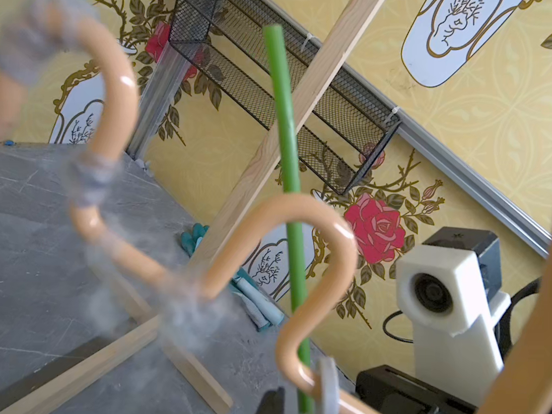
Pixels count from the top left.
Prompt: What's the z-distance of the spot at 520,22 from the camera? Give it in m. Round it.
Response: 0.51 m.

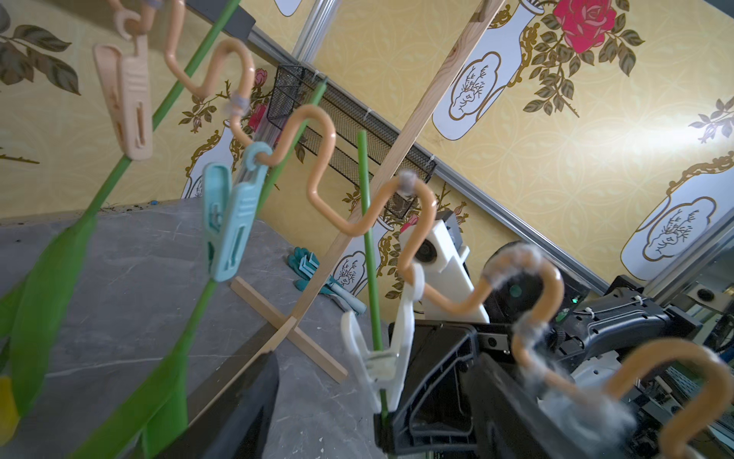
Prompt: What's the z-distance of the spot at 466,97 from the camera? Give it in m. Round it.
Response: 0.64 m.

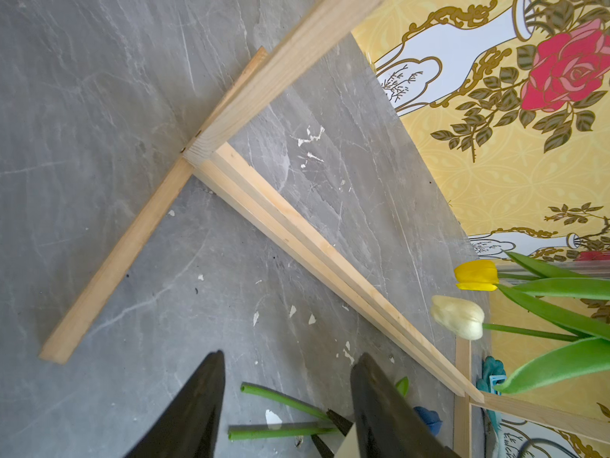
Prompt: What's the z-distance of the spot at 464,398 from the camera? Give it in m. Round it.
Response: 0.49 m.

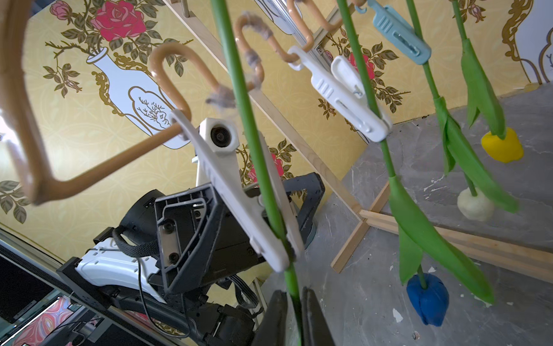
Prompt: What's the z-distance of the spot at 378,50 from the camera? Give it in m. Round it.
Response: 0.64 m.

